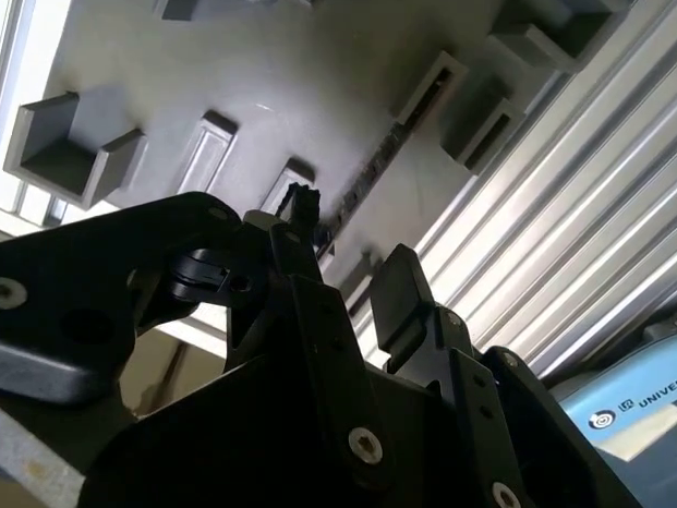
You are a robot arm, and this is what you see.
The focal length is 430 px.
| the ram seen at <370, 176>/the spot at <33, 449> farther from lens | ram seen at <370, 176> |
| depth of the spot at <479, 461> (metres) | 0.07 |
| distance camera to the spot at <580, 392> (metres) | 0.28 |
